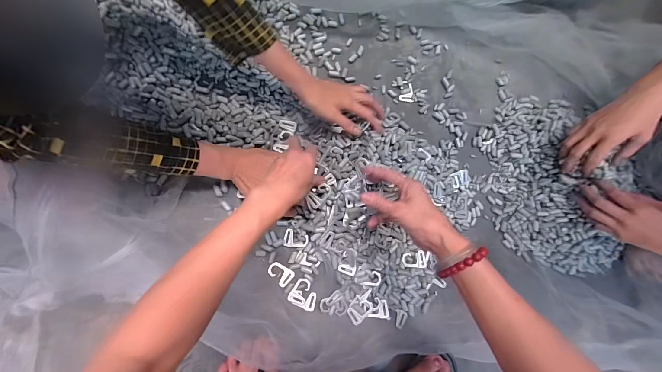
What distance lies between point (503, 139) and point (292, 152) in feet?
1.376

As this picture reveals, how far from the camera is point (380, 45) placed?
555 millimetres

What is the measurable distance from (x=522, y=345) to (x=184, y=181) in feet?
1.620

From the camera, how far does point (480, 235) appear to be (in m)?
0.522

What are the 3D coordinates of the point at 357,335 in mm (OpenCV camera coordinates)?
(43, 248, 468)

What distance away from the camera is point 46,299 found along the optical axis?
0.333m

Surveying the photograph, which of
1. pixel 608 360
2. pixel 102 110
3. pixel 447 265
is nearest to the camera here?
pixel 447 265

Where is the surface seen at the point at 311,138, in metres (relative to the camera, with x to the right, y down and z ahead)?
(-0.035, -0.086, 0.506)

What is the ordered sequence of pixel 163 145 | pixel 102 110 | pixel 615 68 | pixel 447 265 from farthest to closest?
pixel 615 68, pixel 102 110, pixel 163 145, pixel 447 265

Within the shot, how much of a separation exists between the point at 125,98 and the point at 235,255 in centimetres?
33.9

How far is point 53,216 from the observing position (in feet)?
1.133

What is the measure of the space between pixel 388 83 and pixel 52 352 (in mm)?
690

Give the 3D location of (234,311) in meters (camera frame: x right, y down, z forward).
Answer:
(-0.153, 0.199, 0.448)

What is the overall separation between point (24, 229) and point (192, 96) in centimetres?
28.3

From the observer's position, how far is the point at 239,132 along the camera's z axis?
467 millimetres

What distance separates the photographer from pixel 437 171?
20.70 inches

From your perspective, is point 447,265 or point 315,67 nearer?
point 447,265

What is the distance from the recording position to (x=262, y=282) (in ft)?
1.532

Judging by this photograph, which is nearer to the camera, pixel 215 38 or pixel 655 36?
pixel 215 38

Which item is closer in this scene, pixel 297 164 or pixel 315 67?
pixel 297 164

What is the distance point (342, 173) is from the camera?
473 mm

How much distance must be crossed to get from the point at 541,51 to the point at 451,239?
514 millimetres

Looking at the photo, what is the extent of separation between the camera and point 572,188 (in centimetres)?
49.8
